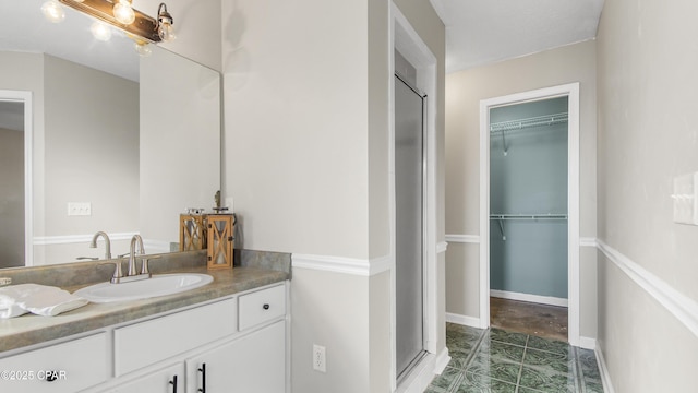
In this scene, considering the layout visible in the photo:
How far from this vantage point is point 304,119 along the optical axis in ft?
5.77

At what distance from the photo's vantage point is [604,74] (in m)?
2.34

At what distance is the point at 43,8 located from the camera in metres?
1.41

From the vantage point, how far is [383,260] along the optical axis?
1.71 metres

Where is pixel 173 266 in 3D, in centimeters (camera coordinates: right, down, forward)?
(-96, 39, 185)

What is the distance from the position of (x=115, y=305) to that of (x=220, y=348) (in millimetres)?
464

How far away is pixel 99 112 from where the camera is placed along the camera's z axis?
5.27ft

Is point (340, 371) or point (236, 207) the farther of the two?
point (236, 207)

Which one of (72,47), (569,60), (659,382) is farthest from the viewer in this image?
(569,60)

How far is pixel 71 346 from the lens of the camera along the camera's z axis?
1.00 meters

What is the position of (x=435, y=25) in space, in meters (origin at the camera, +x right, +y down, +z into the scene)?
(0.64, -1.26, 2.49)

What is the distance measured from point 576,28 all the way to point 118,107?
128 inches

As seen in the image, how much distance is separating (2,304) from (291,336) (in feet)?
3.77

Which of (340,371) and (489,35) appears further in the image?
(489,35)

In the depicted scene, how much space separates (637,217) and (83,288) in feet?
7.64

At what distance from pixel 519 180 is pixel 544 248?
88 centimetres

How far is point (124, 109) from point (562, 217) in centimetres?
435

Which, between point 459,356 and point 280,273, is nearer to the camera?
point 280,273

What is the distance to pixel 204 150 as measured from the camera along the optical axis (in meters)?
2.04

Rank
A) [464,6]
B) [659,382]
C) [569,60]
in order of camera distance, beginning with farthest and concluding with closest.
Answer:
[569,60] > [464,6] > [659,382]

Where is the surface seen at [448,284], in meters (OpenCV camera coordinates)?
(1.03, 0.91, 3.48)

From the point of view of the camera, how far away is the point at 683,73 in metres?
0.92

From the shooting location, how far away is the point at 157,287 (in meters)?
1.59
